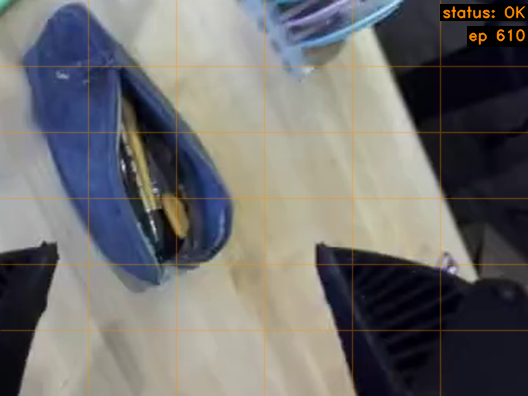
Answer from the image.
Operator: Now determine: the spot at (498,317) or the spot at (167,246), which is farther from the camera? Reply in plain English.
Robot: Between the spot at (167,246) and the spot at (498,317), the one that lies farther from the camera is the spot at (167,246).
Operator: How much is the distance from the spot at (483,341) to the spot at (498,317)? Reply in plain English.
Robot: The vector from the spot at (483,341) to the spot at (498,317) has a length of 1.0 centimeters.
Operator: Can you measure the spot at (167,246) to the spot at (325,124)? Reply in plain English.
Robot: The vector from the spot at (167,246) to the spot at (325,124) has a length of 25.1 centimeters.
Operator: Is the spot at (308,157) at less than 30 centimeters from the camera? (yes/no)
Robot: No.
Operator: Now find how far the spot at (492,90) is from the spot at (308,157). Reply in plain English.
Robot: The vector from the spot at (308,157) to the spot at (492,90) has a length of 106.7 centimeters.
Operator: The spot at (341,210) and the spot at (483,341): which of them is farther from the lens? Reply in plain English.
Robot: Comparing the spot at (483,341) and the spot at (341,210), the more distant object is the spot at (341,210).
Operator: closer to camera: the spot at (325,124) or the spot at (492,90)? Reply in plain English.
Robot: Of the spot at (325,124) and the spot at (492,90), the lower depth value goes to the spot at (325,124).
